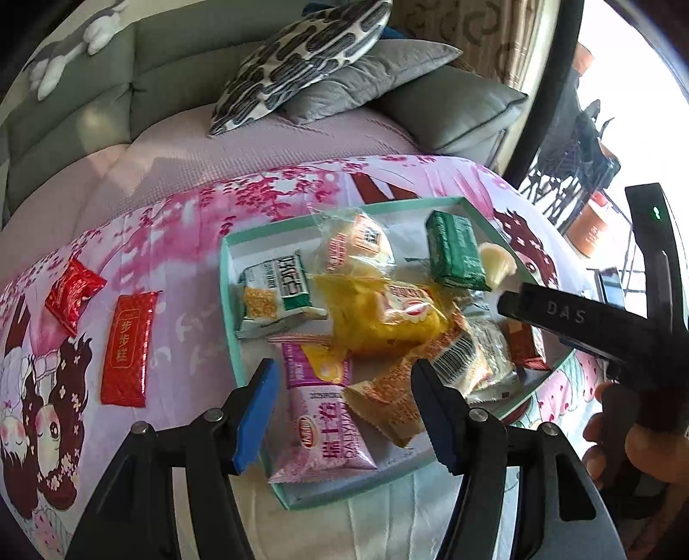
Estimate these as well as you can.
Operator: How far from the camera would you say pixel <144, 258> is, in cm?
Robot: 24.2 cm.
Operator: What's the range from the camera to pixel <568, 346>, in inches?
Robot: It's about 7.7 in away.
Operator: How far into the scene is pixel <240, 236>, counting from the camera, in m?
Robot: It's about 0.232 m away.
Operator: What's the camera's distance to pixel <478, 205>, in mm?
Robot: 336 mm from the camera.
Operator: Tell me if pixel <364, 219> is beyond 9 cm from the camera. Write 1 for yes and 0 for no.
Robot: 1
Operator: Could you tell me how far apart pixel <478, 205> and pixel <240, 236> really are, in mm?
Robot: It's about 322 mm.
